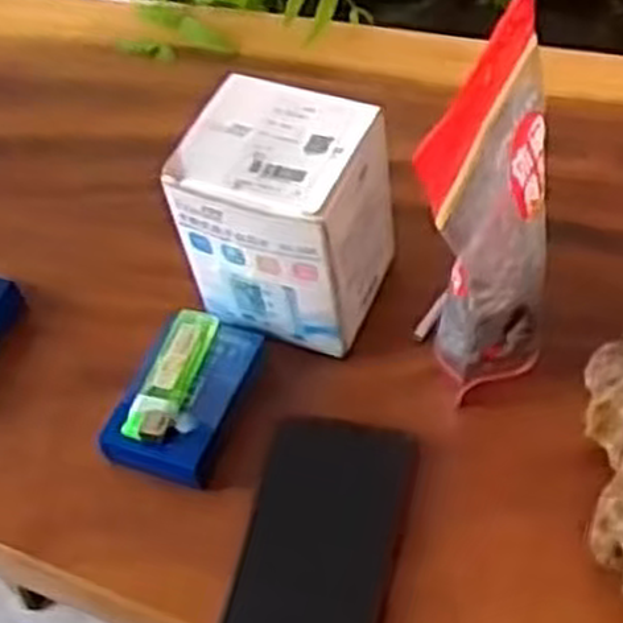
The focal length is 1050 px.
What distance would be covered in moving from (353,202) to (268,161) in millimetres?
46

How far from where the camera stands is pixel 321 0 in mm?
757

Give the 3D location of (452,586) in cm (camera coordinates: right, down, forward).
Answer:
(6.8, 13.4, 49.9)

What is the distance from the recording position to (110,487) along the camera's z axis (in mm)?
576

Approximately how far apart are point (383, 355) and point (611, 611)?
0.195m

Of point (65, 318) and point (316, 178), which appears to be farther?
point (65, 318)

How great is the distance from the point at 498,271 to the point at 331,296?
0.339 feet

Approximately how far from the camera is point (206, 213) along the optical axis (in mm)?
539

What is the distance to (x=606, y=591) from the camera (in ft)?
1.616

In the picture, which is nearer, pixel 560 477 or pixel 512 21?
pixel 512 21

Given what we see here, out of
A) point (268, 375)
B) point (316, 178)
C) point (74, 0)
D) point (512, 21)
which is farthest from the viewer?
point (74, 0)

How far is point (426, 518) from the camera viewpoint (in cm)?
52.4

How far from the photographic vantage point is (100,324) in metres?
0.658

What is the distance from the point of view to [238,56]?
74.9 cm

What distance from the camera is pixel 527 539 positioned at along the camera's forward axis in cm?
51.4

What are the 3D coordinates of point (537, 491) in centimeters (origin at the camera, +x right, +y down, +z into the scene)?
(11.8, 9.4, 53.4)

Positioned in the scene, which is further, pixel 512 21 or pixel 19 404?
pixel 19 404

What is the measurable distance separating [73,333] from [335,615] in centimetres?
25.9

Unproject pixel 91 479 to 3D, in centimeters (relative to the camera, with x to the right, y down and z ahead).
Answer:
(-11.8, 9.2, 57.6)

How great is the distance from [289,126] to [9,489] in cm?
24.4

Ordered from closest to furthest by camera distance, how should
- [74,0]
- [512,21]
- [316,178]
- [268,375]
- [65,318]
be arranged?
1. [512,21]
2. [316,178]
3. [268,375]
4. [65,318]
5. [74,0]

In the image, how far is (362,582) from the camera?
0.480m

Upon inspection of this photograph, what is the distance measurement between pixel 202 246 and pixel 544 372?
7.78 inches
